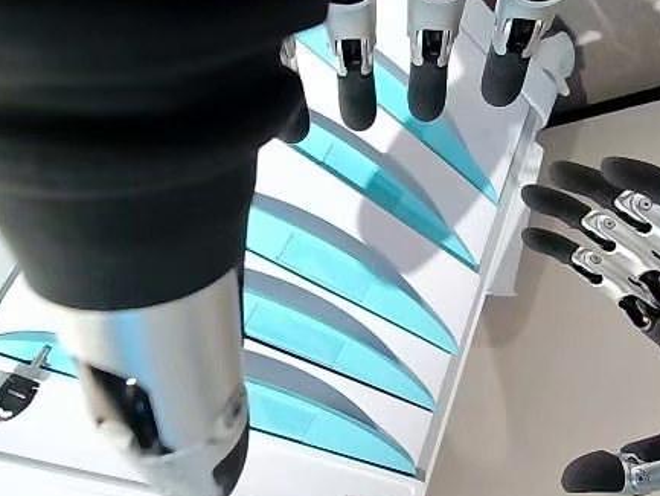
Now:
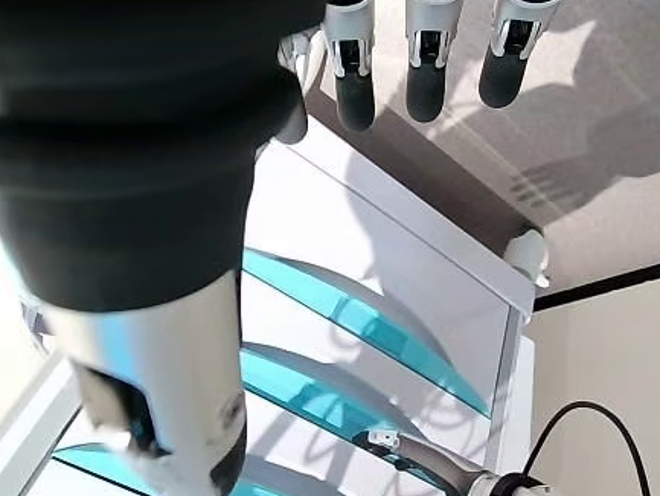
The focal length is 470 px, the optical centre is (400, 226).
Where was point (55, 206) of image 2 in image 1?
on the gripper
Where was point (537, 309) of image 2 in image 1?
[550, 124]
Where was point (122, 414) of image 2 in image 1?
on the gripper
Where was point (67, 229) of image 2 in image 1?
on the gripper
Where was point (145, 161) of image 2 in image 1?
on the gripper
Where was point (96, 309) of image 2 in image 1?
on the gripper
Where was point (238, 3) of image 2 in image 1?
on the gripper
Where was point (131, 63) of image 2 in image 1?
on the gripper
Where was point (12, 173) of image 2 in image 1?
on the gripper
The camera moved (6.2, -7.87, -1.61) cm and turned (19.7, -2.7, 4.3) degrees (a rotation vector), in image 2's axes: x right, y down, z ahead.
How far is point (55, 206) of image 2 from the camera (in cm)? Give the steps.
Match in image 1: it moves with the camera, so can't triangulate
Depth by eye ~ 4.6 cm
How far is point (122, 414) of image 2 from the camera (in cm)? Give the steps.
Match in image 1: it moves with the camera, so can't triangulate
Depth by eye ~ 6.5 cm
